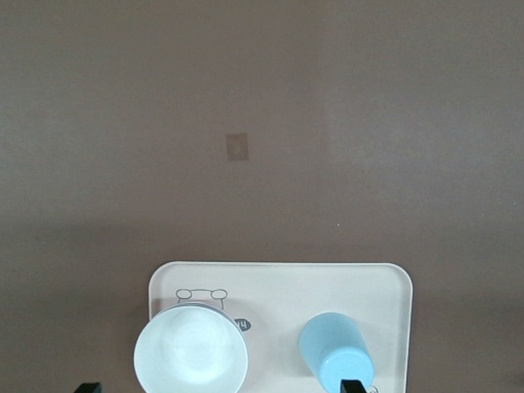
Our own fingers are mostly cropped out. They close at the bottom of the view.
Q: Range to the light blue cup? No need to be exact.
A: 408 mm.
Q: Say whether the arm needs to shift left or right to align with the light blue cup.
A: Right.
